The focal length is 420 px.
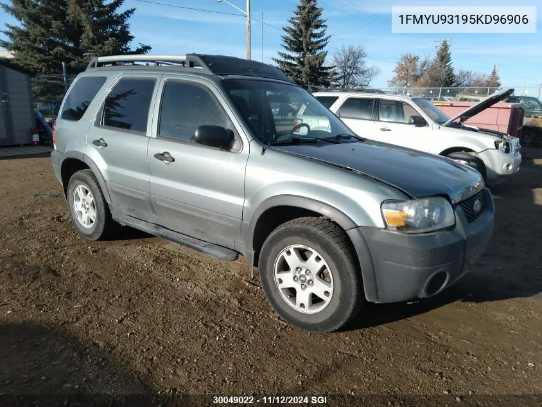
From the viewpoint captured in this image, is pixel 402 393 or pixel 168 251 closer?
pixel 402 393

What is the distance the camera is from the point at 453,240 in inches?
113

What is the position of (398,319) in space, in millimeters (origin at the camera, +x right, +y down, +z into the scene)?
(1031, 935, 3432)

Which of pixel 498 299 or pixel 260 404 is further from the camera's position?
pixel 498 299

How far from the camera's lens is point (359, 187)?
2877 mm

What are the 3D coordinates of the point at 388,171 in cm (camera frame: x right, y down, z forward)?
(87, -23, 314)

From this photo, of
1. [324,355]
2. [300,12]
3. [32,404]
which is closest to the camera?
[32,404]

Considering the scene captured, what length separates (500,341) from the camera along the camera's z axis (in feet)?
10.3

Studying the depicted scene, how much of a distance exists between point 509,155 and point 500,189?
1029 millimetres

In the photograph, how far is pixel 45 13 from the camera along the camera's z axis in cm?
2839

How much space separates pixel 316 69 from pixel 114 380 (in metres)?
35.4

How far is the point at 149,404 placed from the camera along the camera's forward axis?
2.42m

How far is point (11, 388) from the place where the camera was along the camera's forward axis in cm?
250

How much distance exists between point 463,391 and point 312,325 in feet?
3.46

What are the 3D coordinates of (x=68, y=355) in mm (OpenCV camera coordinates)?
(-1348, 1013, 2821)

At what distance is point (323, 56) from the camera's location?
118ft

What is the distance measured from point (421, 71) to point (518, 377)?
231 ft

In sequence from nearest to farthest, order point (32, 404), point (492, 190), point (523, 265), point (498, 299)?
point (32, 404)
point (498, 299)
point (523, 265)
point (492, 190)

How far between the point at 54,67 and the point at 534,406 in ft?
107

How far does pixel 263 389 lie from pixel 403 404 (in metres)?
0.82

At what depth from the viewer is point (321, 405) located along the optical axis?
97.0 inches

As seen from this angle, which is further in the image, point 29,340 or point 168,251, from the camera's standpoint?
point 168,251

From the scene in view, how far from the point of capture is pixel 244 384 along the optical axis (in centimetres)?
260
